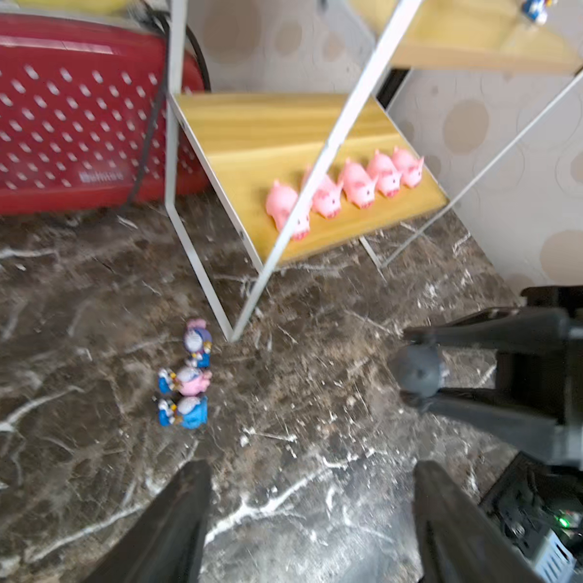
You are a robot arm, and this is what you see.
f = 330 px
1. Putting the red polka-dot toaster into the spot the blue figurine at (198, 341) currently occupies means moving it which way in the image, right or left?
Right.
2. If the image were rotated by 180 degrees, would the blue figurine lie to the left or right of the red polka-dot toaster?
Left.
